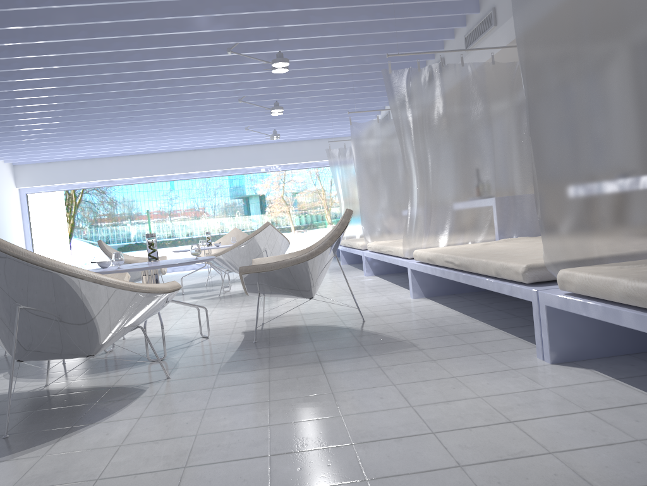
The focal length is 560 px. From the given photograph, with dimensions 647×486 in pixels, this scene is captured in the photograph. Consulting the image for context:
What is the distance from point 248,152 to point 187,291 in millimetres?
5106

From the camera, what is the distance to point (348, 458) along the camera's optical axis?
159 centimetres

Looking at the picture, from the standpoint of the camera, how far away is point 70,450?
1881mm

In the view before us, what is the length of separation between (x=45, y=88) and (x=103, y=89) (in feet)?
2.02

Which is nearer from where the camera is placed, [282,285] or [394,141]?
[282,285]

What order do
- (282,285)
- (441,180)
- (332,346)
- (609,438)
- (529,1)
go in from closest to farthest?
(609,438) → (529,1) → (332,346) → (282,285) → (441,180)

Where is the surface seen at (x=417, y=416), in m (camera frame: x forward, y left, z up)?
(1.87, -0.31, -0.58)

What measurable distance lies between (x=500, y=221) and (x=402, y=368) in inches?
98.6

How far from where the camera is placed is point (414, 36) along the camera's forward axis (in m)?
5.79

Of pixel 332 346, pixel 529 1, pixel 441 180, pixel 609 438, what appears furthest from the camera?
pixel 441 180

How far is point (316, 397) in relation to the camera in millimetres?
2184

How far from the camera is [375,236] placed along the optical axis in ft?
22.1

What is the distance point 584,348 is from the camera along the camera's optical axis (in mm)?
2330

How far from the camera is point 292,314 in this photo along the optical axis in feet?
14.3

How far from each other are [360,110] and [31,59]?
517 centimetres

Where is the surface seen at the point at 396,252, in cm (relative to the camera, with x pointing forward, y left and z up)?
(509, -66, -9)

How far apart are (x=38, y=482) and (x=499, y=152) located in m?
4.01

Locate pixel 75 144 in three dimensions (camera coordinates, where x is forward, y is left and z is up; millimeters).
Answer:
(9847, 4358, 1727)

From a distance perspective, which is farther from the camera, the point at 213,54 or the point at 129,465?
the point at 213,54

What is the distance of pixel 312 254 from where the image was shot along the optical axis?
3.32 metres

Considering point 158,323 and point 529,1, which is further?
point 158,323

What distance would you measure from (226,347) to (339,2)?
3013 mm

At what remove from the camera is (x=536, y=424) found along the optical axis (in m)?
1.70
